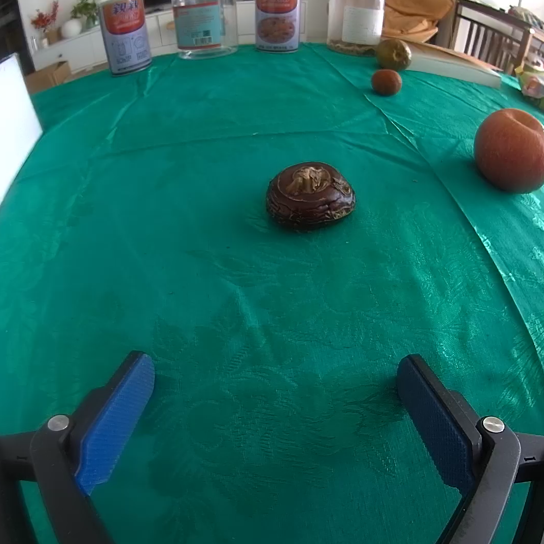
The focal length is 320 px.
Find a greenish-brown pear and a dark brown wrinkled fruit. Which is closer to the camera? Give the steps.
Greenish-brown pear: at (393, 54), depth ≈ 31.4 cm
Dark brown wrinkled fruit: at (310, 203), depth ≈ 14.4 cm
Comparison: 14.4 < 31.4
Answer: dark brown wrinkled fruit
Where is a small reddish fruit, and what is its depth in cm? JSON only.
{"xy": [386, 82], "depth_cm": 26.3}
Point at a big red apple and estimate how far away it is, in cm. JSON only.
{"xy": [513, 151], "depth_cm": 15.8}
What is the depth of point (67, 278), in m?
0.140
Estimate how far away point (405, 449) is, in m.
0.095
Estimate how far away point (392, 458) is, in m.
0.093
